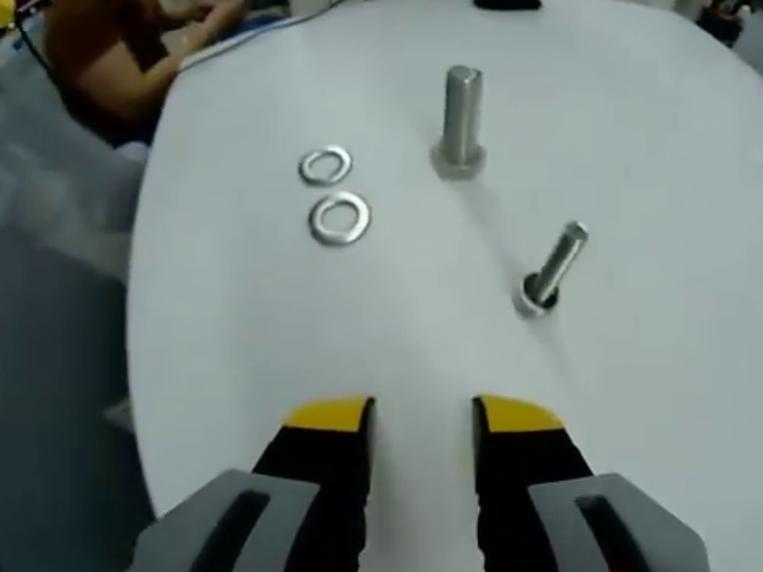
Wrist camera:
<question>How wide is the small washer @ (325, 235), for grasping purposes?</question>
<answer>3 centimetres</answer>
